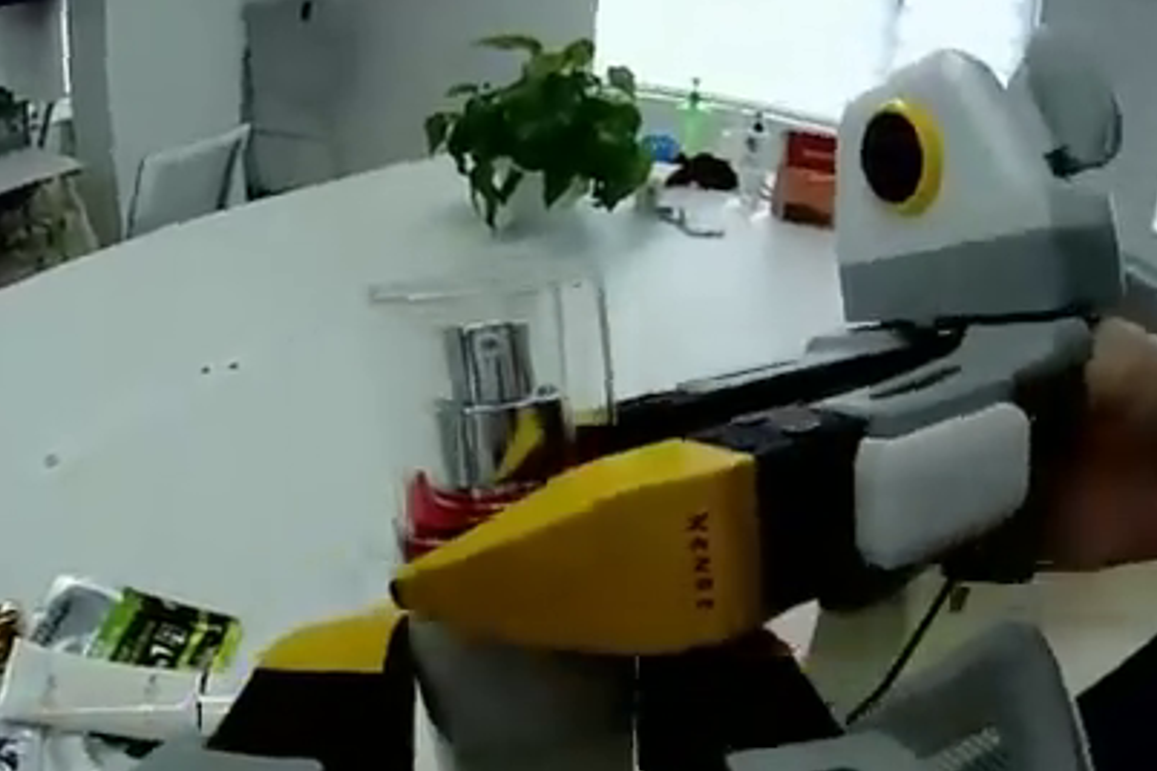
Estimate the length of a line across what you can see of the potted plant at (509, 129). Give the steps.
Real size: about 36.7 cm
Opposite edges: (427, 142), (637, 109)
Apparent size = sqrt((637 - 427)^2 + (142 - 109)^2) = 213 px
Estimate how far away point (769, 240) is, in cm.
111.7
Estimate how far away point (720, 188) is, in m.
1.463
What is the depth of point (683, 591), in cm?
7.0
